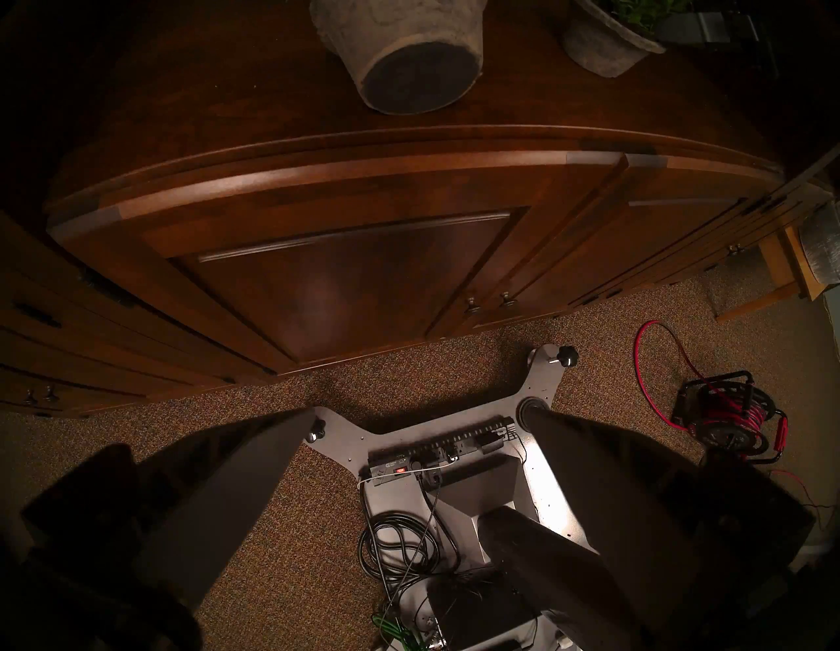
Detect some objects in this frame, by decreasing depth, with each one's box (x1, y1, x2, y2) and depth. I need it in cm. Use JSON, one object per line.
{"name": "black power strip", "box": [368, 417, 516, 486], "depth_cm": 77.5}
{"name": "gray stone pot", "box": [561, 0, 665, 77], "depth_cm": 21.0}
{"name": "brown wooden cabinet", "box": [0, 0, 831, 411], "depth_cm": 17.9}
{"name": "gray stone pot", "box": [310, 0, 487, 115], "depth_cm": 12.8}

